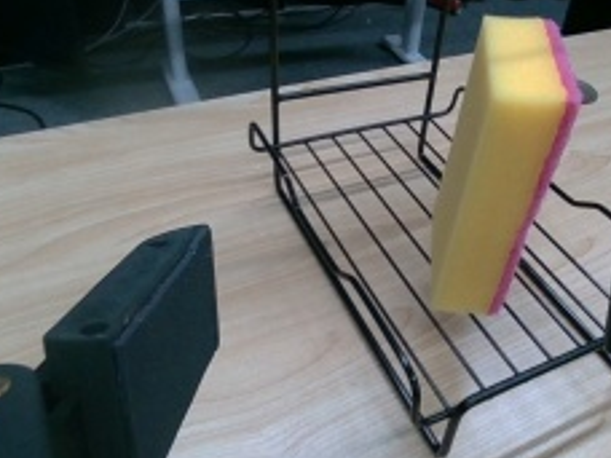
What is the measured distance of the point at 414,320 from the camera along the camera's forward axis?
0.965ft

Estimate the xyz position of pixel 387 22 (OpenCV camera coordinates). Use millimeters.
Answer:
(290, -724, 2018)

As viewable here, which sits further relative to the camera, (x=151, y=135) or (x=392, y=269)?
(x=151, y=135)

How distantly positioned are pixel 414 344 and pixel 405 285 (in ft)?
0.126

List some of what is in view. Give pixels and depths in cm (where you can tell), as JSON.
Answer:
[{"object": "black wire rack", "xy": [365, 312]}, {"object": "yellow-and-pink rectangular sponge", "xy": [499, 162], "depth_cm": 19.7}]

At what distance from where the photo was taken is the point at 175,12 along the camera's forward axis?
1.469 meters

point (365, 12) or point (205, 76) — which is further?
point (365, 12)

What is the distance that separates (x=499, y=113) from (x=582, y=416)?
15.6 cm

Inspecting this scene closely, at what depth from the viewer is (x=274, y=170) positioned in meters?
0.358

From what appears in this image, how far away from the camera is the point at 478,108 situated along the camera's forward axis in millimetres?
206

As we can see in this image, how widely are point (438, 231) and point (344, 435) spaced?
0.098 meters

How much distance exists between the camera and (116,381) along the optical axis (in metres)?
0.066

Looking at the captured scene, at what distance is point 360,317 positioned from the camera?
11.43 inches

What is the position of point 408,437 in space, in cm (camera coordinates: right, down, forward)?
(4.5, 9.0, 24.8)

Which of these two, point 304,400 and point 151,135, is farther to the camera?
point 151,135

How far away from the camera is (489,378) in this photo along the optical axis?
10.60 inches

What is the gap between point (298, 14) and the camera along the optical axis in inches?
79.47

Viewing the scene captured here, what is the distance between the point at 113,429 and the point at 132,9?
1.859m
